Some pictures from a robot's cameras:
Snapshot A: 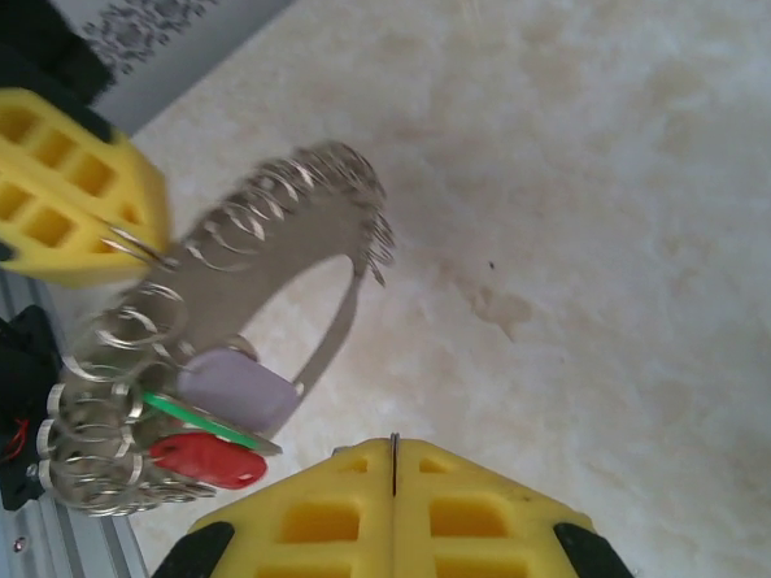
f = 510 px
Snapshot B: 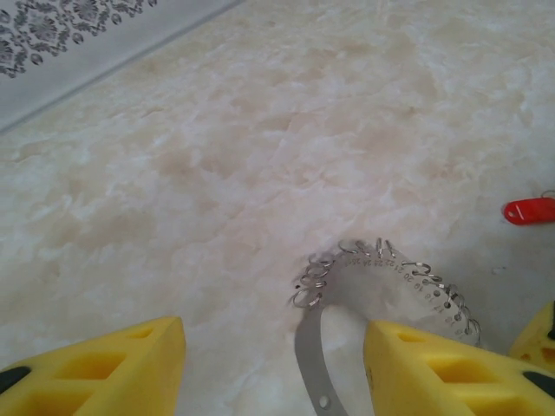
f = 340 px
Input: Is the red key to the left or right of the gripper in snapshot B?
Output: right
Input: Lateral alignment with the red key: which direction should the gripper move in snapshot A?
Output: left
